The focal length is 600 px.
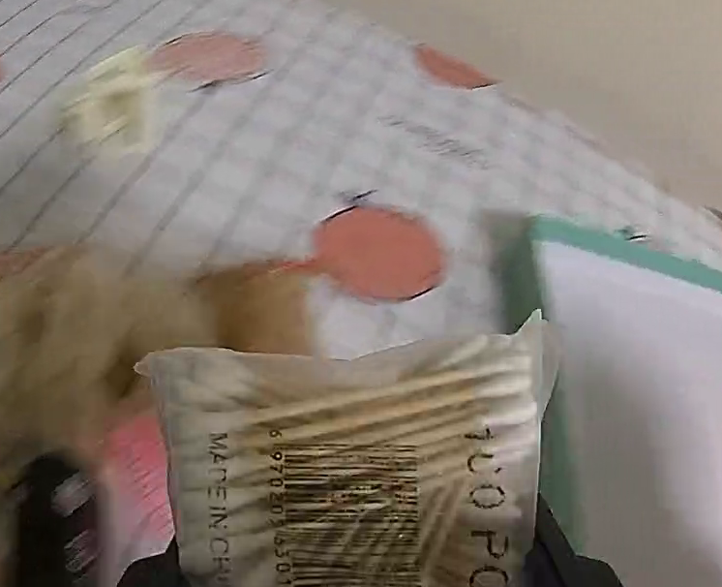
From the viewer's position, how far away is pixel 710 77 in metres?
0.407

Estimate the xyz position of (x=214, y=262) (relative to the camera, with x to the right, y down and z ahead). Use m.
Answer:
(-0.067, -0.015, 0.267)

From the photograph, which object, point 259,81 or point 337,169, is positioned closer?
point 337,169

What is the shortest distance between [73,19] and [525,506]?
409mm

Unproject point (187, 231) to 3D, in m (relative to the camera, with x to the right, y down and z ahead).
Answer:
(-0.082, -0.030, 0.273)

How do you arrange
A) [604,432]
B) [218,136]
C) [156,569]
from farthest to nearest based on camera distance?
1. [218,136]
2. [604,432]
3. [156,569]

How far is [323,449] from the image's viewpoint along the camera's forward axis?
9.5 centimetres

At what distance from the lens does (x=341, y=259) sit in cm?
28.9

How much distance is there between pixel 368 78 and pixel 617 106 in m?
0.217

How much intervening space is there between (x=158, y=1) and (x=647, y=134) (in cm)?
40.5

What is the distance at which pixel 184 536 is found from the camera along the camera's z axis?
0.090 meters

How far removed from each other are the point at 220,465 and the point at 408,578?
3.7 centimetres

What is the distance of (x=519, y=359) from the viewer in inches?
3.84

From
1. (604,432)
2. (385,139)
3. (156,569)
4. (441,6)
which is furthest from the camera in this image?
(441,6)

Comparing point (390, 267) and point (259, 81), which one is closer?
point (390, 267)

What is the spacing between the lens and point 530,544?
0.304 feet

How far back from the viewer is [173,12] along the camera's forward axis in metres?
0.377

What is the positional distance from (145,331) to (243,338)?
3.8 centimetres

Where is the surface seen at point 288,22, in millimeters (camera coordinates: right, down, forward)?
(-52, -199, 403)

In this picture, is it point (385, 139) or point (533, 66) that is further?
point (533, 66)

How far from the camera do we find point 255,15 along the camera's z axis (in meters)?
0.398

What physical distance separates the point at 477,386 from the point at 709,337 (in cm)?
32.5

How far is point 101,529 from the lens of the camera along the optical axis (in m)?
0.165
